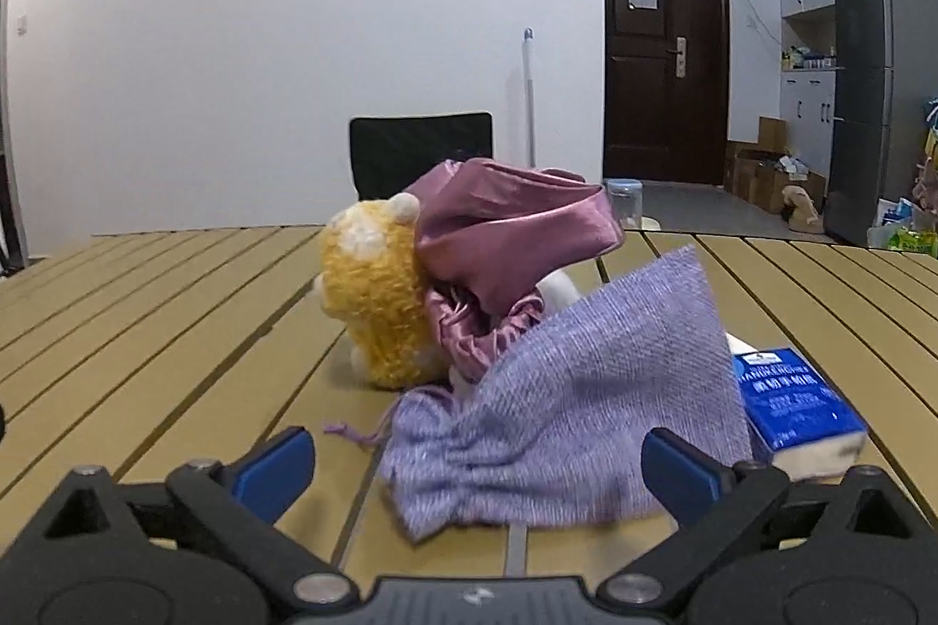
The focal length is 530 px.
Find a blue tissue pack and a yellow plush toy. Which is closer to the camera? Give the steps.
Blue tissue pack: pixel (794, 407), depth: about 19.9 cm
Yellow plush toy: pixel (376, 307), depth: about 22.3 cm
Comparison: 19.9 < 22.3
Answer: blue tissue pack
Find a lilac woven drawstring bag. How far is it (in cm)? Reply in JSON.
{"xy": [572, 421], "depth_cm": 17.8}
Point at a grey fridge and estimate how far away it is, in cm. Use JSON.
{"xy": [890, 78], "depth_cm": 179.4}
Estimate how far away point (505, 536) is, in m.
0.177
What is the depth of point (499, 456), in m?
0.174
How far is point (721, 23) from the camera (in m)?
3.347
